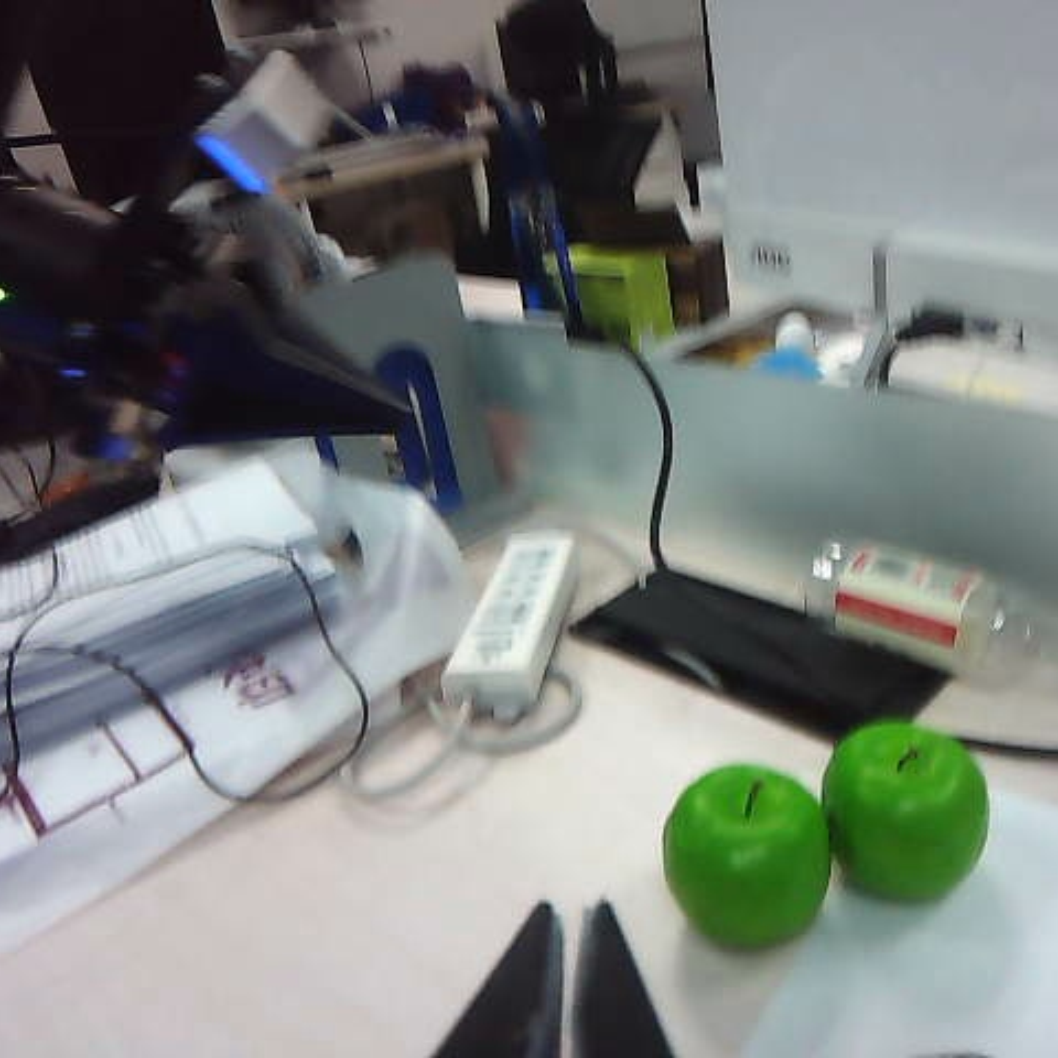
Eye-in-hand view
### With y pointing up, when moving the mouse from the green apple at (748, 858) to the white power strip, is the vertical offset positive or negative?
positive

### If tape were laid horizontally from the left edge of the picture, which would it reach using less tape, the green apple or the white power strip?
the white power strip

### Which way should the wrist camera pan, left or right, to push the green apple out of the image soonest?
left

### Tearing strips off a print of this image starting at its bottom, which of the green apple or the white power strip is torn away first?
the green apple

